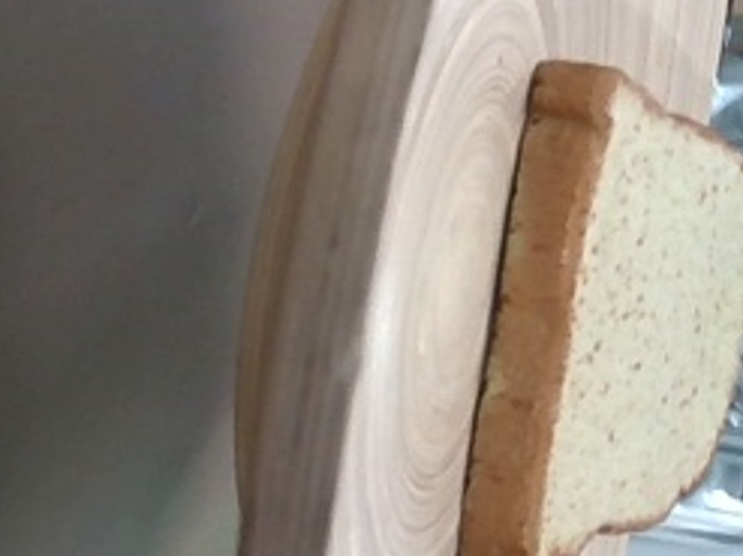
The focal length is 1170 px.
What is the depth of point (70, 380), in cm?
32.8
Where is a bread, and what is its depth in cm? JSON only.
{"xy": [627, 274], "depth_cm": 26.1}
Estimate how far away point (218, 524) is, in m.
0.466
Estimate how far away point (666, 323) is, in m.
0.285
